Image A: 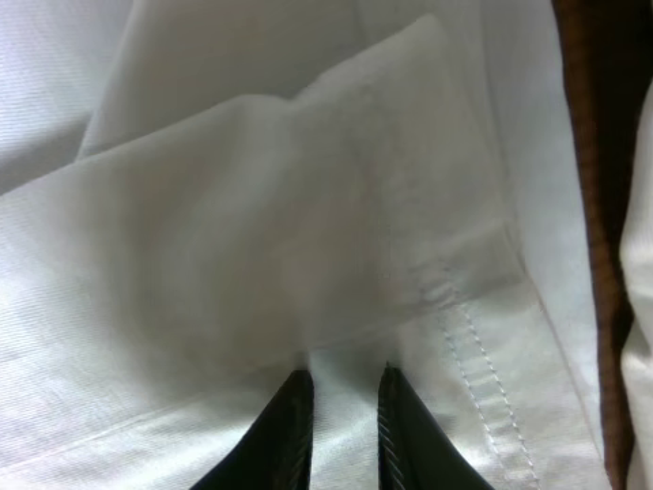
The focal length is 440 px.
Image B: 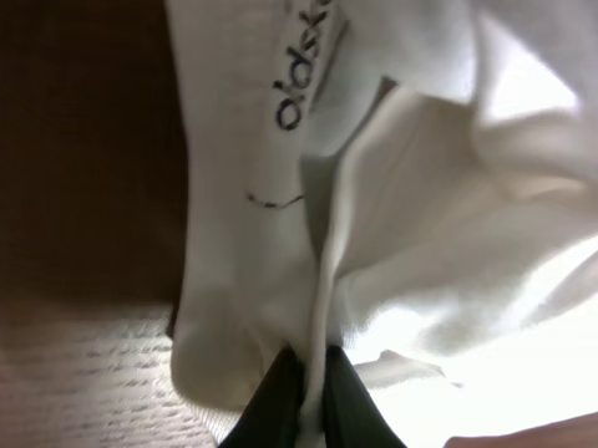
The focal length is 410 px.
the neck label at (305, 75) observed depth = 3.2 inches
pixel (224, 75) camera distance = 3.2 inches
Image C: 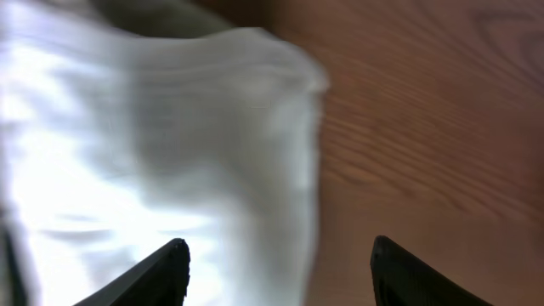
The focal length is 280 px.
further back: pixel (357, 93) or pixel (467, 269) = pixel (467, 269)
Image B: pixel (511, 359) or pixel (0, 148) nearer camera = pixel (0, 148)
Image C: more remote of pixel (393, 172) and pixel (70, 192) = pixel (393, 172)
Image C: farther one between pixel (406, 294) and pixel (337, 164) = pixel (337, 164)
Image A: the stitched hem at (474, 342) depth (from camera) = 3.6 inches
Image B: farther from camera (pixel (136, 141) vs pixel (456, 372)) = pixel (456, 372)
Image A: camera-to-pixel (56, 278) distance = 3.5 inches
